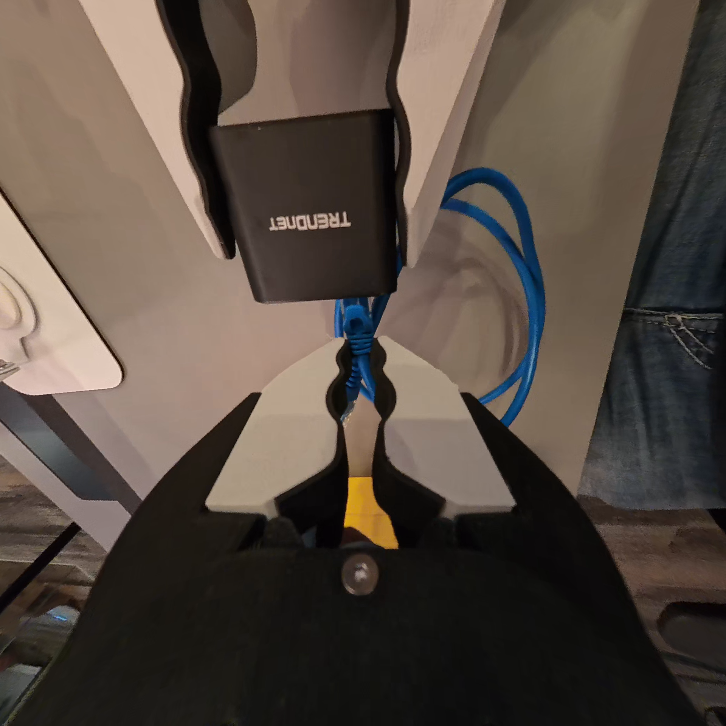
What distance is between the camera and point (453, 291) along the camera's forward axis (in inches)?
9.07

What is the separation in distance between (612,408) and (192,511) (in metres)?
0.347

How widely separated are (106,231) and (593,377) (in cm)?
41.2

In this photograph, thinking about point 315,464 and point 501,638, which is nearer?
point 501,638

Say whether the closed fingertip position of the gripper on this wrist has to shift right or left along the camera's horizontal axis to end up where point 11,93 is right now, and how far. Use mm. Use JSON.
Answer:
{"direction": "left", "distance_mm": 234}

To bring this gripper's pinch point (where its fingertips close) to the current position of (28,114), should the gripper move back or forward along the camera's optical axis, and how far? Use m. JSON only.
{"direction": "forward", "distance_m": 0.065}

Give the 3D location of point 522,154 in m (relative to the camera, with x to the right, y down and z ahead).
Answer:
(0.095, -0.125, 0.182)

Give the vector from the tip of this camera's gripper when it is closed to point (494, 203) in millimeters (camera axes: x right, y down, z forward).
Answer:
(85, -93, 54)

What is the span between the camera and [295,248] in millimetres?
97

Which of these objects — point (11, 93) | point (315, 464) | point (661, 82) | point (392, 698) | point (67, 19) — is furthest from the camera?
point (11, 93)

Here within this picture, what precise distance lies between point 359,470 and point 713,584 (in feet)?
7.274

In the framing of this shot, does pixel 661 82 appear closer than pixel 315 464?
No

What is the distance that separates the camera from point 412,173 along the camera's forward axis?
0.082m

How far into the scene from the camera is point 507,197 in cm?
14.0

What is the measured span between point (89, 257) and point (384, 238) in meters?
0.292

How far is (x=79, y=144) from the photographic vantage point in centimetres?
21.3

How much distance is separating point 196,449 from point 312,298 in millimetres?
59

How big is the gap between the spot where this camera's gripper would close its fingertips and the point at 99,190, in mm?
246

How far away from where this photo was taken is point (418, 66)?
0.069 m

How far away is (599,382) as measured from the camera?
0.250m

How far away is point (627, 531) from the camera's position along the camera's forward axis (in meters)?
1.356

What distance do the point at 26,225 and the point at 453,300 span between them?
354mm

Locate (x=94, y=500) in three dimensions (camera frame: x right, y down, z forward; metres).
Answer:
(-0.418, 0.213, 0.474)

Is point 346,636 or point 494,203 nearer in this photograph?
point 346,636

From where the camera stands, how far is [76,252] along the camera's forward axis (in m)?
0.257

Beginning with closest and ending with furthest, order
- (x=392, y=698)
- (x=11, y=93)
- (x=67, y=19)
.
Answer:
(x=392, y=698) → (x=67, y=19) → (x=11, y=93)

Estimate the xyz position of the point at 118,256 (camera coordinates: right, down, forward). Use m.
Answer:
(-0.204, -0.089, 0.254)
